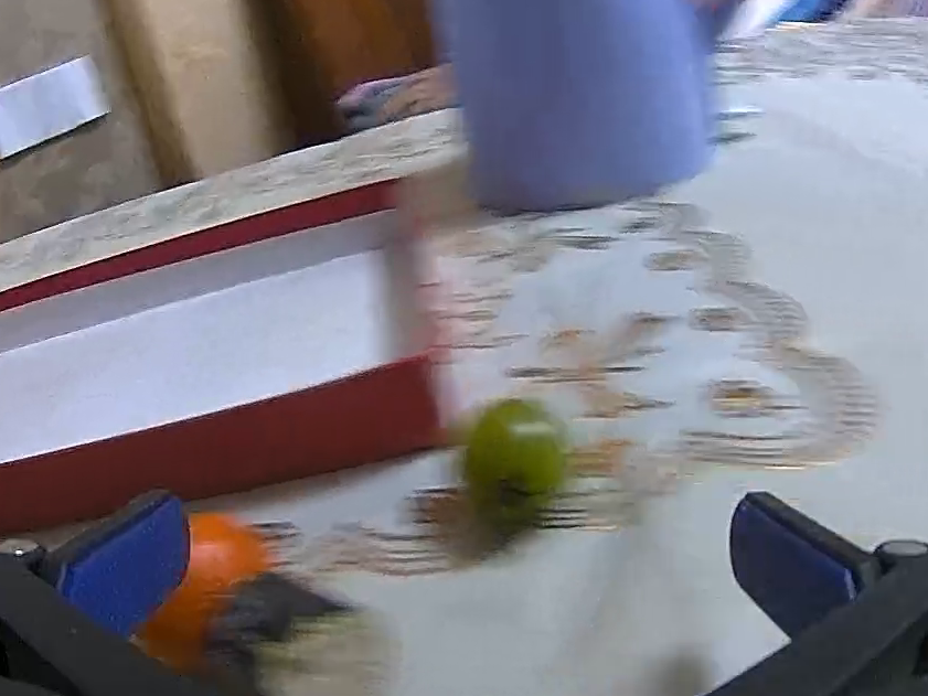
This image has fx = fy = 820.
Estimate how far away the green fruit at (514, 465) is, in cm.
22.1
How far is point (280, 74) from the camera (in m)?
1.373
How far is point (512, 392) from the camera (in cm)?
28.9
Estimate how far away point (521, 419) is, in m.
0.222
